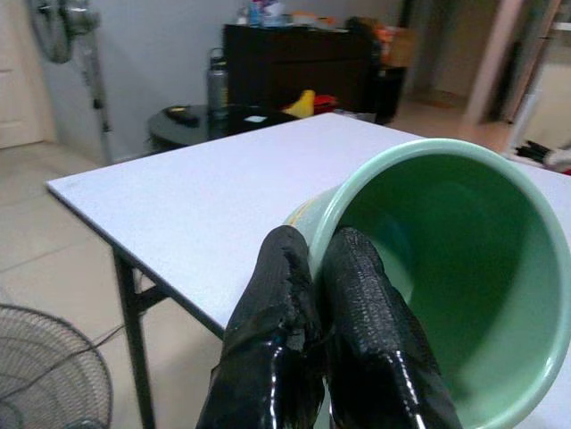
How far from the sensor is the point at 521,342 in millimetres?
106

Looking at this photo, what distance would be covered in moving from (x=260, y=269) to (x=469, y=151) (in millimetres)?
62

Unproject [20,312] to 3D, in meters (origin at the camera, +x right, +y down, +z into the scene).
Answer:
(-0.417, 0.156, 0.567)

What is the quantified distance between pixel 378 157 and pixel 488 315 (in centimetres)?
7.3

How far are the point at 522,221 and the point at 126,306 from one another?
546 mm

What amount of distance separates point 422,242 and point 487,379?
5.8cm

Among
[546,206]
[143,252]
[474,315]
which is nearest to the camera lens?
[546,206]

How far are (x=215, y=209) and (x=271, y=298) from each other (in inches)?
15.92

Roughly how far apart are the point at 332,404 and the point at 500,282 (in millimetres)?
83

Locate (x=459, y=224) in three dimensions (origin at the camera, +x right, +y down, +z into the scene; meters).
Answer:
(0.063, 0.004, 0.130)

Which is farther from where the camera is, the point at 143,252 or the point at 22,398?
the point at 22,398

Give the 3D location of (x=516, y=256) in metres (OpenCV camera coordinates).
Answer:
(0.071, 0.013, 0.111)

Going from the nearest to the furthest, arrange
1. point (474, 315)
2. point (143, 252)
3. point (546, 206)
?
point (546, 206)
point (474, 315)
point (143, 252)

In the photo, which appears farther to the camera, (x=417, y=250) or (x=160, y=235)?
(x=160, y=235)

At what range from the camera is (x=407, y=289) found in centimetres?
15.7

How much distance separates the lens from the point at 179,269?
35.6 centimetres

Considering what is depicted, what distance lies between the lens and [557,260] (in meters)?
0.10

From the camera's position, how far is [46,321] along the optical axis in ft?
1.93

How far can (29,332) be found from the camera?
0.57 m

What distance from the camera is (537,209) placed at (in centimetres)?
9.8

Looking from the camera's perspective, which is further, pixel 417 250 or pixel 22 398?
pixel 22 398

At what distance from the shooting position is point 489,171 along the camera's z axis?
0.318 feet

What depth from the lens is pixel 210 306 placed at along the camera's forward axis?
0.32 metres
